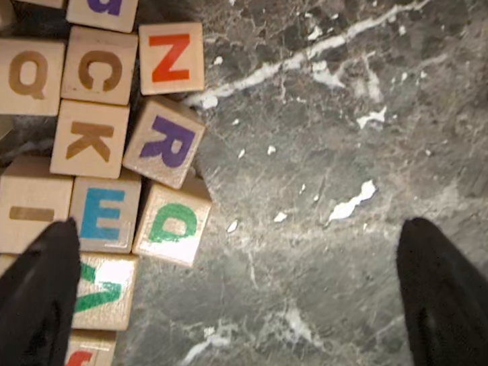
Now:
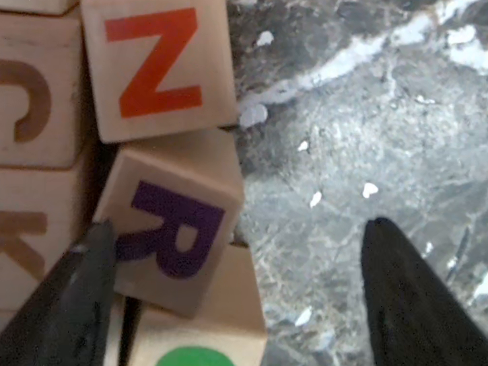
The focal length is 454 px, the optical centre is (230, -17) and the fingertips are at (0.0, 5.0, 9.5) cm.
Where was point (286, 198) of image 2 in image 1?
[225, 152]
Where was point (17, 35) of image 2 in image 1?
[110, 40]
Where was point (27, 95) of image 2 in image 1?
[111, 68]
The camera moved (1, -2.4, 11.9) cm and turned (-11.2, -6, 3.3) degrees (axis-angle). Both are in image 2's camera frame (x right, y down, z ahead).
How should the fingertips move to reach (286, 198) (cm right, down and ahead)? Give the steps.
In image 1: (225, 152)
Lens distortion: small
Corrected for the turn = (225, 152) rotated by (11.2, 6, -3.3) degrees = (279, 56)
Parallax in y = 56 - 198 = -142 px
Pixels from centre = 56 - (-17) = 73 px
Depth = (focal length * move down - pixels from centre * move ahead) / parallax = (454 * (-2.4) - 73 * 11.9) / (-142) = (-1089.6 - 868.7) / (-142) = -1958.3 / (-142) = 13.8 cm
Right of the camera ≈ 1.7 cm
Down from the camera ≈ 6.1 cm
Offset = (right, down, depth) - fingertips = (1.7, 6.1, 13.8) - (0.0, 5.0, 9.5) = (1.7, 1.1, 4.3) cm
Between the fingers? no
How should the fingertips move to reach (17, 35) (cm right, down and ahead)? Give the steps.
In image 1: (110, 40)
Lens distortion: small
Corrected for the turn = (110, 40) rotated by (11.2, 6, -3.3) degrees = (161, -44)
Parallax in x = 161 - 17 = 144 px
Pixels from centre = 161 - 230 = -69 px
Depth = (focal length * move right - pixels from centre * move ahead) / parallax = (454 * 1 - (-69) * 11.9) / 144 = (454 - (-821.1)) / 144 = 1275.1 / 144 = 8.9 cm
Right of the camera = (x - centre x) * depth / focal length = (17 - 230) * 8.9 / 454 = -4.2 cm
Down from the camera = (y - centre y) * depth / focal length = (35 - (-17)) * 8.9 / 454 = 1.0 cm
Offset = (right, down, depth) - fingertips = (-4.2, 1.0, 8.9) - (0.0, 5.0, 9.5) = (-4.2, -4.0, -0.6) cm
Between the fingers? no
